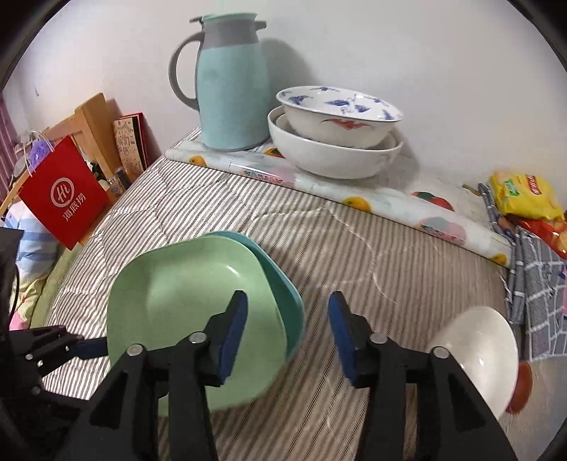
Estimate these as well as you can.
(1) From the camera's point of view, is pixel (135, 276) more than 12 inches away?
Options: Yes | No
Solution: No
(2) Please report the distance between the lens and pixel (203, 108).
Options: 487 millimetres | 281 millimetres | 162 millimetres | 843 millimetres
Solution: 281 millimetres
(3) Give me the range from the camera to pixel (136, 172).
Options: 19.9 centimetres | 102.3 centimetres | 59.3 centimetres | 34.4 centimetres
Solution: 59.3 centimetres
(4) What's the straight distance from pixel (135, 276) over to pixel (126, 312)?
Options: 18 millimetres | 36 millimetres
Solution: 36 millimetres
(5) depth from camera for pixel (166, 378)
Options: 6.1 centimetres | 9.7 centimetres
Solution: 6.1 centimetres
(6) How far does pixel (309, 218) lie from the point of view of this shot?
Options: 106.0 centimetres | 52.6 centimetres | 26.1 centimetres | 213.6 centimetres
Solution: 26.1 centimetres
